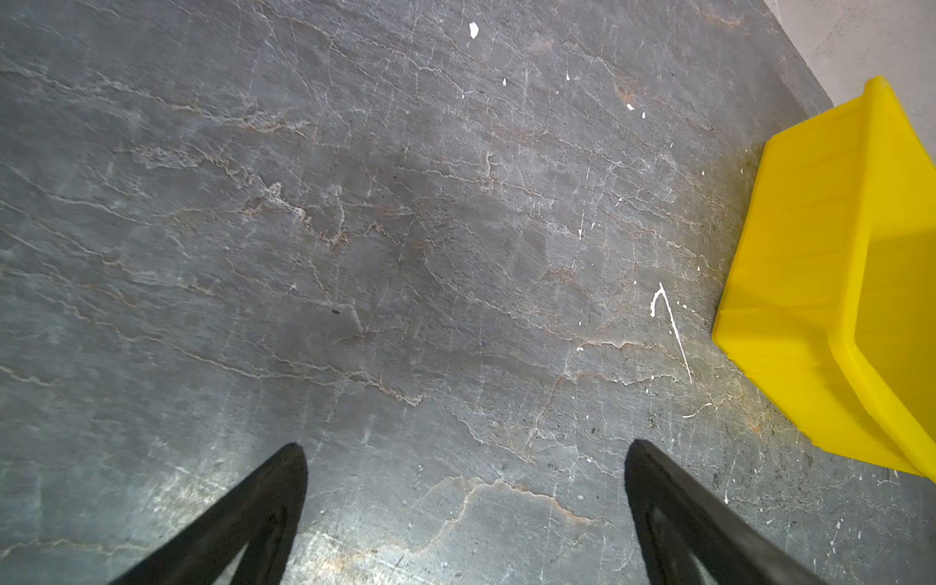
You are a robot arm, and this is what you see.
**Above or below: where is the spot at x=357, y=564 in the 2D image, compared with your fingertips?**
Below.

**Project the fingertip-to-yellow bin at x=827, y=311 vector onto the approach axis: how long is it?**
About 0.097 metres.

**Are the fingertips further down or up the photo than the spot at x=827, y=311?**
Down.

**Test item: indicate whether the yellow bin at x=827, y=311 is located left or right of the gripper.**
Right.

